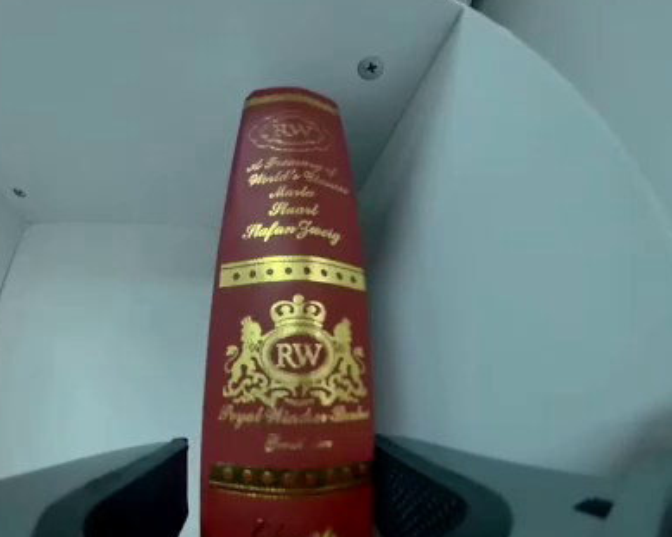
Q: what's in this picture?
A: A red object with gold lettering and a crest, resembling a book spine or a box, stands between dark gripper fingers inside a pale white enclosure.
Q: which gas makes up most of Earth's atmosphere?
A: Nitrogen
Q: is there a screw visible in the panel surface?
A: Yes, there's a screw head set into the pale panel.
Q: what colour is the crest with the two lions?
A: The crest is gold.
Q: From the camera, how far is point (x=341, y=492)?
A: 0.059 meters
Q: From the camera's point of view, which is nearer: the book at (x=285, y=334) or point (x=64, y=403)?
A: the book at (x=285, y=334)
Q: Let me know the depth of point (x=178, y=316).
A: 0.198 meters
